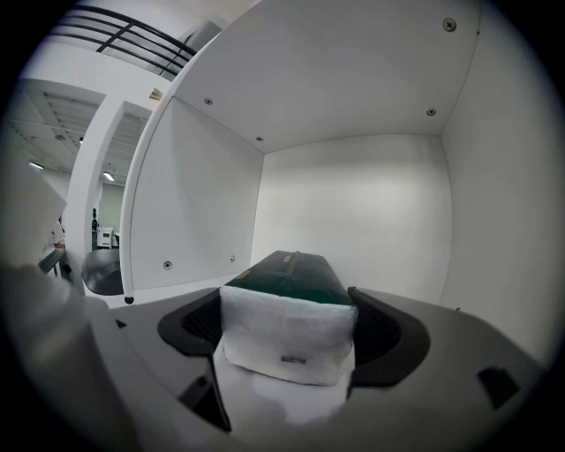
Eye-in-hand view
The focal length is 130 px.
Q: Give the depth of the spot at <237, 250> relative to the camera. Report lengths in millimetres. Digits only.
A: 283
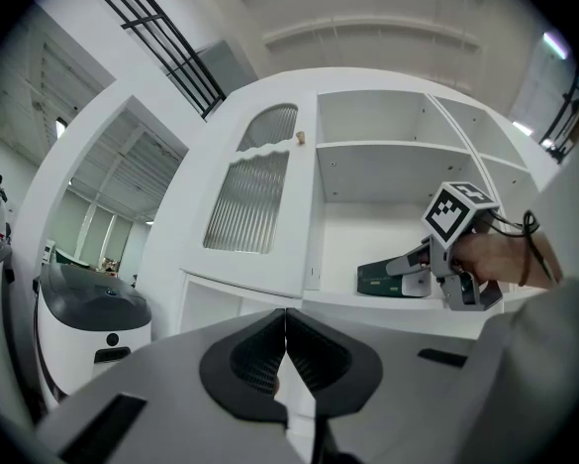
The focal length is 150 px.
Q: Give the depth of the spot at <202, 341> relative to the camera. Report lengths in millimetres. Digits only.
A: 57
